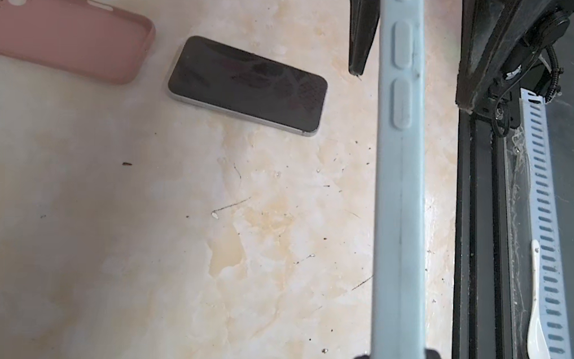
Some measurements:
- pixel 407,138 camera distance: 7.9 centimetres
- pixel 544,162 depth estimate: 41.7 centimetres
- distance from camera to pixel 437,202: 38.7 centimetres
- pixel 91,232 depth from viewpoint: 35.2 centimetres
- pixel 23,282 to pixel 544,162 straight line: 51.9 centimetres
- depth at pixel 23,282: 33.5 centimetres
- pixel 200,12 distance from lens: 45.1 centimetres
